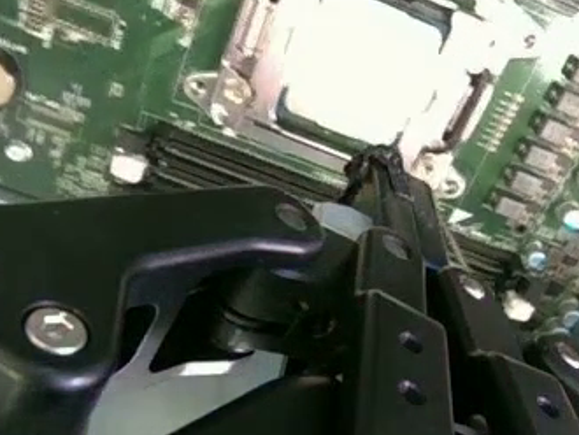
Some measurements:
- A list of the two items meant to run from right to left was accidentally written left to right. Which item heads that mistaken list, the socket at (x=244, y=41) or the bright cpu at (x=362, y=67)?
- The socket.
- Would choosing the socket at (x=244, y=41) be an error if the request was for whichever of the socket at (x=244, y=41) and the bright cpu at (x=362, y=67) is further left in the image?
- No.
